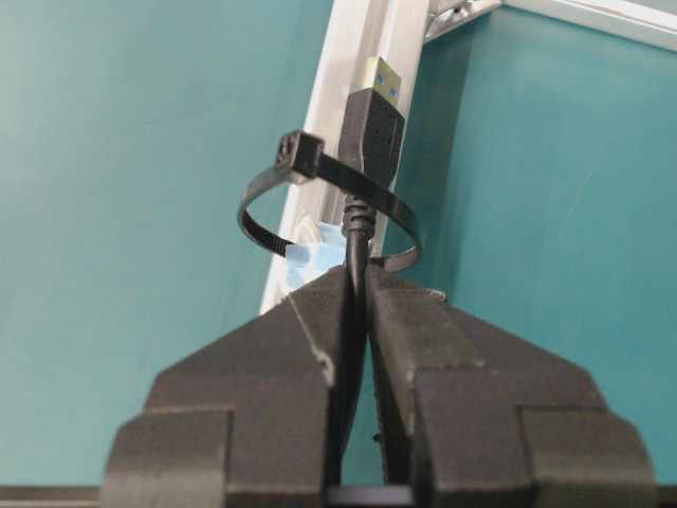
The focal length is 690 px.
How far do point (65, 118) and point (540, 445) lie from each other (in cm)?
19.3

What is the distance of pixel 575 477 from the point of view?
65 mm

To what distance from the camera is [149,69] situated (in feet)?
0.738

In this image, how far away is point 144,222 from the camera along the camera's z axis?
211mm

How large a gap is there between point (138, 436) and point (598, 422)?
0.047m

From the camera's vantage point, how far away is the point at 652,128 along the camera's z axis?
242 mm

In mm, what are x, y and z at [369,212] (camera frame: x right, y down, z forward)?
(8, -12, 158)

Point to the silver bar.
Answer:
[348,64]

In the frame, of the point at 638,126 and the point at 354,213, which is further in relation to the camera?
the point at 638,126

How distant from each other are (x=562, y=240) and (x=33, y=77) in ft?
0.587

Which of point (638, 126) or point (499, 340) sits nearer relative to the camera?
point (499, 340)

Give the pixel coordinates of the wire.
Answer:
[357,227]

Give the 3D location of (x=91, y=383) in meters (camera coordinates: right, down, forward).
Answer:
(-0.069, 0.034, 0.197)

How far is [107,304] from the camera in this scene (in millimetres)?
203

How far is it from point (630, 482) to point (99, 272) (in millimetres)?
172

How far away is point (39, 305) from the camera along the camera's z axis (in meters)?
0.201

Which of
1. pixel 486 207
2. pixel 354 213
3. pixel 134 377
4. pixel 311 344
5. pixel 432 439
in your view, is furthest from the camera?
pixel 486 207

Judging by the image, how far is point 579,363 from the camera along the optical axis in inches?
8.53

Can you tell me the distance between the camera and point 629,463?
6.7 centimetres
